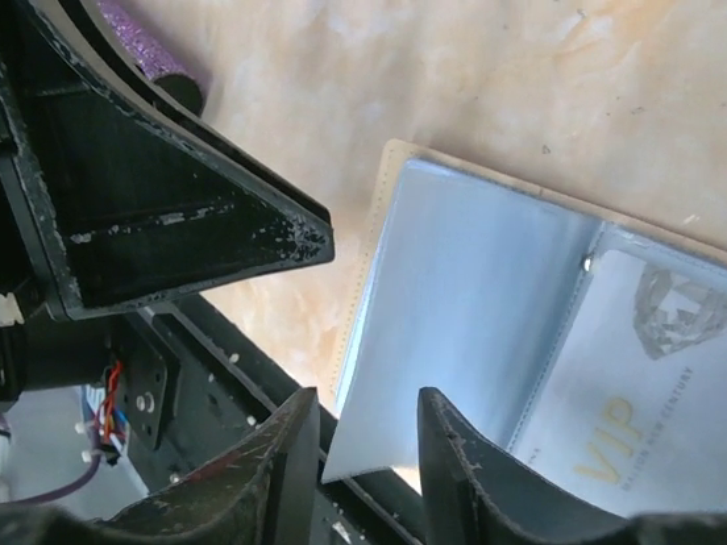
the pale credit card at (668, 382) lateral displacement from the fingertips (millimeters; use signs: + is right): +82
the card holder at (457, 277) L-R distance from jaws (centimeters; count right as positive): +2.9
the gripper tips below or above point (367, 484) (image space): above
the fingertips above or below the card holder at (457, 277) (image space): below
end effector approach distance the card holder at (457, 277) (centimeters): 5.2
